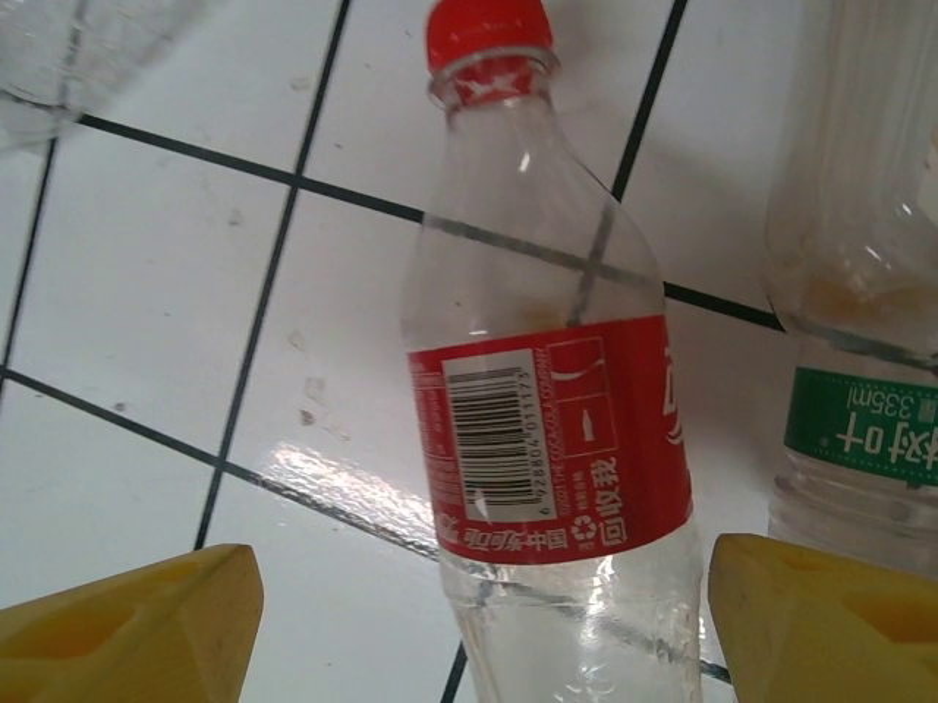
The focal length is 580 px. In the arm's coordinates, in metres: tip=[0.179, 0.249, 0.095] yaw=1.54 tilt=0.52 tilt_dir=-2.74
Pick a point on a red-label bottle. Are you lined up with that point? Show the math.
Red-label bottle: at (548, 440)
Where the gripper would land: (506, 532)
Error right in the picture ≈ 0.009 m
Error up in the picture ≈ 0.018 m
Picture right, in the arm's axes = (cos(yaw), sin(yaw)) = (cos(1.54), sin(1.54)) = (0.031, 1.000)
Picture up, in the arm's axes = (-sin(yaw), cos(yaw)) = (-1.000, 0.031)
Move = error right * picture right + error up * picture up = 0.009 * (0.031, 1.000) + 0.018 * (-1.000, 0.031) = (-0.018, 0.010) m
New position = tip + move = (0.179, 0.249) + (-0.018, 0.010) = (0.161, 0.259) m
Distance to move = sqrt((-0.018)^2 + 0.010^2) = 0.021 m
Lined up (within 0.02 m)? 0.021 >= 0.02, so no
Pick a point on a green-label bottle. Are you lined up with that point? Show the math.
Green-label bottle: at (863, 423)
Where the gripper would land: (506, 532)
Error right in the picture ≈ 0.069 m
Error up in the picture ≈ 0.019 m
Picture right, in the arm's axes = (cos(yaw), sin(yaw)) = (cos(1.54), sin(1.54)) = (0.031, 1.000)
Picture up, in the arm's axes = (-sin(yaw), cos(yaw)) = (-1.000, 0.031)
Move = error right * picture right + error up * picture up = 0.069 * (0.031, 1.000) + 0.019 * (-1.000, 0.031) = (-0.017, 0.070) m
New position = tip + move = (0.179, 0.249) + (-0.017, 0.070) = (0.162, 0.319) m
Distance to move = sqrt((-0.017)^2 + 0.070^2) = 0.072 m
Lined up (within 0.02 m)? 0.072 >= 0.02, so no
